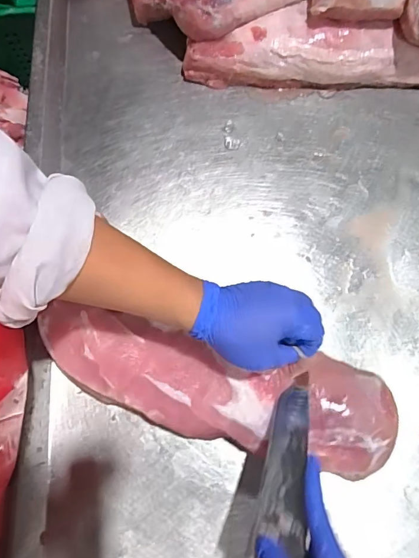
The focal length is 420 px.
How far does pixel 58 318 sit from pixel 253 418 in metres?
0.236

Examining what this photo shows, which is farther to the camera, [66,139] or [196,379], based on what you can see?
[66,139]

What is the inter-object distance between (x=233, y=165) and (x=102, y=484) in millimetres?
439

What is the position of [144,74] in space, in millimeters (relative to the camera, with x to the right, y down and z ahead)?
(-109, -345, 658)

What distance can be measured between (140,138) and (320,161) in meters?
0.274

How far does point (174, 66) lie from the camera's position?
66.5cm

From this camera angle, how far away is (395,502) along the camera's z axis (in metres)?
0.496

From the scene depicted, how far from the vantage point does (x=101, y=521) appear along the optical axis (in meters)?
0.476

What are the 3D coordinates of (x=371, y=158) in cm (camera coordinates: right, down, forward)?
(23.5, -18.0, 61.6)

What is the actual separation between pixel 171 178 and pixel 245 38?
0.251 metres

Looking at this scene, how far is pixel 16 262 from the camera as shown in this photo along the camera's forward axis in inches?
11.97

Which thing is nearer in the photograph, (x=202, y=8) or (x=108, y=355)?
(x=108, y=355)

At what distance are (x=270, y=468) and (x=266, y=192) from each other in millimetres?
345

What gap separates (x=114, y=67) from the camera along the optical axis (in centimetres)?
65.3

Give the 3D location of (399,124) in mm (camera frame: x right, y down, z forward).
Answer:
(288, -240, 638)

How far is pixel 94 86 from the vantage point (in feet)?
2.072

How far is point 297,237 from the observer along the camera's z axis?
57.8cm

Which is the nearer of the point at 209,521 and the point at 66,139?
the point at 209,521

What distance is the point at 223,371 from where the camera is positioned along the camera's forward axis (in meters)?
0.470

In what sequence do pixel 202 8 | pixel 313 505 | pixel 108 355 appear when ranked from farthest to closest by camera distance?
pixel 202 8, pixel 108 355, pixel 313 505

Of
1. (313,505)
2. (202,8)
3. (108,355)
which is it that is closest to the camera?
(313,505)

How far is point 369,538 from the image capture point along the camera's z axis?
1.599 ft
